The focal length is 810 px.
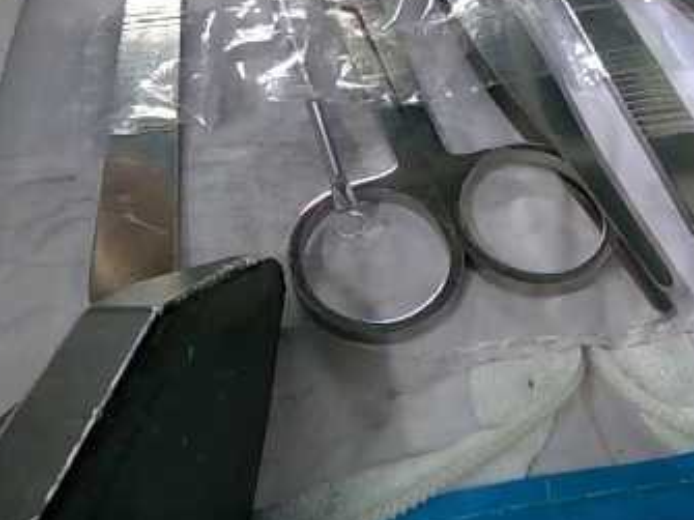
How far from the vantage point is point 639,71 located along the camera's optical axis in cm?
12.6

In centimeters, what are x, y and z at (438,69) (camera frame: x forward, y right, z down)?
(13.1, 1.5, -3.1)

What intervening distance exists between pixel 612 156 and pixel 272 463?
0.210ft

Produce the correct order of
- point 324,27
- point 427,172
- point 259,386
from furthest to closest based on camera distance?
point 324,27
point 427,172
point 259,386

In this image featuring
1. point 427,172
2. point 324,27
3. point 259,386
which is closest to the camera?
point 259,386

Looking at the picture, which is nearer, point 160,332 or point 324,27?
point 160,332

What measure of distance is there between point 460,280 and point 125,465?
5.1 cm

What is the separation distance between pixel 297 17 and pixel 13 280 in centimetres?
6.5

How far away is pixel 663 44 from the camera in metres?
0.13

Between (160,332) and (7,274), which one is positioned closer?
(160,332)

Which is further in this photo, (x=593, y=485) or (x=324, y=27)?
(x=324, y=27)

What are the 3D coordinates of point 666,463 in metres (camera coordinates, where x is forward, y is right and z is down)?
(0.086, 0.035, 0.022)

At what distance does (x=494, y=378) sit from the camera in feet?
0.31

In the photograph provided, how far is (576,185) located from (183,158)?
57 mm

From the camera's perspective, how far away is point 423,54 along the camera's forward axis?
13.4 centimetres

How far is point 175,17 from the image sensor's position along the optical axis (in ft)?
0.48

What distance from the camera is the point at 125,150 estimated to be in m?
0.12

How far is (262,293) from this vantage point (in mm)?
96

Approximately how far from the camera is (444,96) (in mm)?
127

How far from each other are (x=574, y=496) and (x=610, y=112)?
0.06m

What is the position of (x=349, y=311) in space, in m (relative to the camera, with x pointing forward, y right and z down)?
(0.103, 0.000, 0.006)

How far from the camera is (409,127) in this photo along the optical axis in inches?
4.81

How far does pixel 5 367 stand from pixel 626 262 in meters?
0.08
